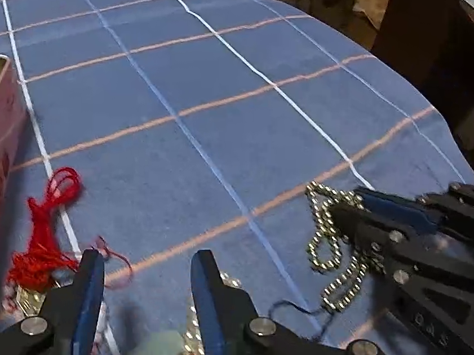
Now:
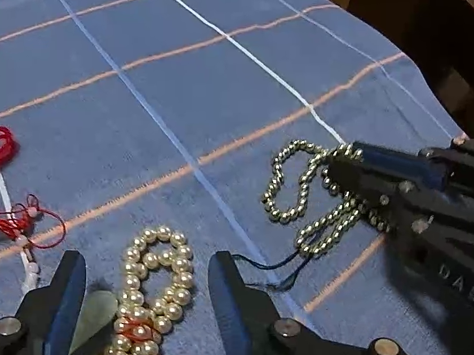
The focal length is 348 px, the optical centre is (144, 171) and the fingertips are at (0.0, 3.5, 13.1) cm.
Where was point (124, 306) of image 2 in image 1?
[189, 344]
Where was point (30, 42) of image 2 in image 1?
[85, 77]
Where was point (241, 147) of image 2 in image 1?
[290, 200]
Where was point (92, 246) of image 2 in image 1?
[158, 289]
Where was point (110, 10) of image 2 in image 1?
[163, 50]
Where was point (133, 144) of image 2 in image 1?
[192, 192]
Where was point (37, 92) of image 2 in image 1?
[97, 132]
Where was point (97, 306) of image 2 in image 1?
[164, 344]
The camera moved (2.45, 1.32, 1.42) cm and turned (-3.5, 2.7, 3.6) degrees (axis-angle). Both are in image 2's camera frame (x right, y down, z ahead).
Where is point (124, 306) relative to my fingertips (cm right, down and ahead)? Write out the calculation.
Match in image 1: (189, 344)
Lens distortion: too large to triangulate
Estimated depth ≈ 12.5 cm
Right of the camera ≈ -0.7 cm
Down from the camera ≈ 5.1 cm
From the fingertips = (right, down, depth) - fingertips = (-0.7, 5.1, 12.5) - (0.0, 3.5, 13.1) = (-0.7, 1.6, -0.6) cm
Between the fingers? maybe
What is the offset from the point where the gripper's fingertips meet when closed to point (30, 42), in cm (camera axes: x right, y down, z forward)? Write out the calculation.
Match in image 1: (85, 77)
Lens distortion: too large to triangulate
Estimated depth ≈ 24.4 cm
Right of the camera ≈ -8.8 cm
Down from the camera ≈ -9.9 cm
From the fingertips = (right, down, depth) - fingertips = (-8.8, -9.9, 24.4) - (0.0, 3.5, 13.1) = (-8.8, -13.4, 11.3) cm
Between the fingers? no
